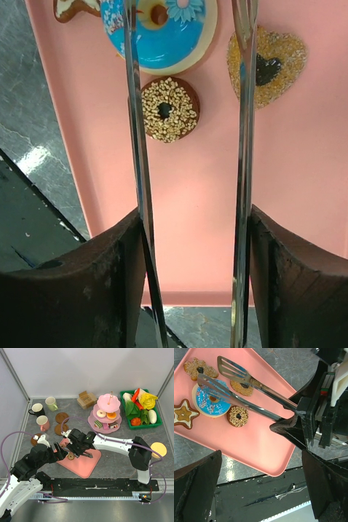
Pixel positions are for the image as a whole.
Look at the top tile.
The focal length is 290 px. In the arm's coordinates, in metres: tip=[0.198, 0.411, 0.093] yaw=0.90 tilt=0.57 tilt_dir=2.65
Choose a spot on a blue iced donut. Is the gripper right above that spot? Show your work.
Blue iced donut: pixel (159, 33)
Where the gripper would land: (208, 167)
Error right in the image: about -0.024 m
Error up in the image: about 0.090 m
Image right, in the arm's axes = (cos(yaw), sin(yaw)) = (cos(0.90), sin(0.90)) = (0.622, 0.783)
Image up, in the arm's axes = (-sin(yaw), cos(yaw)) = (-0.783, 0.622)
Move = error right * image right + error up * image up = -0.024 * (0.622, 0.783) + 0.090 * (-0.783, 0.622) = (-0.085, 0.037) m
New position = tip + move = (0.198, 0.411) + (-0.085, 0.037) = (0.113, 0.448) m
Distance to move = sqrt((-0.085)^2 + 0.037^2) = 0.093 m
Lined up (within 0.02 m)? 0.093 >= 0.02, so no
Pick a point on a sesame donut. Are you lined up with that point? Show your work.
Sesame donut: pixel (165, 110)
Where the gripper would land: (208, 167)
Error right in the image: about -0.027 m
Error up in the image: about 0.045 m
Image right, in the arm's axes = (cos(yaw), sin(yaw)) = (cos(0.90), sin(0.90)) = (0.622, 0.783)
Image up, in the arm's axes = (-sin(yaw), cos(yaw)) = (-0.783, 0.622)
Move = error right * image right + error up * image up = -0.027 * (0.622, 0.783) + 0.045 * (-0.783, 0.622) = (-0.052, 0.007) m
New position = tip + move = (0.198, 0.411) + (-0.052, 0.007) = (0.146, 0.418) m
Distance to move = sqrt((-0.052)^2 + 0.007^2) = 0.052 m
Lined up (within 0.02 m)? 0.052 >= 0.02, so no
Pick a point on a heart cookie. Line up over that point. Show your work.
Heart cookie: pixel (268, 66)
Where the gripper would land: (208, 167)
Error right in the image: about 0.040 m
Error up in the image: about 0.073 m
Image right, in the arm's axes = (cos(yaw), sin(yaw)) = (cos(0.90), sin(0.90)) = (0.622, 0.783)
Image up, in the arm's axes = (-sin(yaw), cos(yaw)) = (-0.783, 0.622)
Move = error right * image right + error up * image up = 0.040 * (0.622, 0.783) + 0.073 * (-0.783, 0.622) = (-0.032, 0.077) m
New position = tip + move = (0.198, 0.411) + (-0.032, 0.077) = (0.166, 0.488) m
Distance to move = sqrt((-0.032)^2 + 0.077^2) = 0.083 m
Lined up already (within 0.02 m)? 0.083 >= 0.02, so no
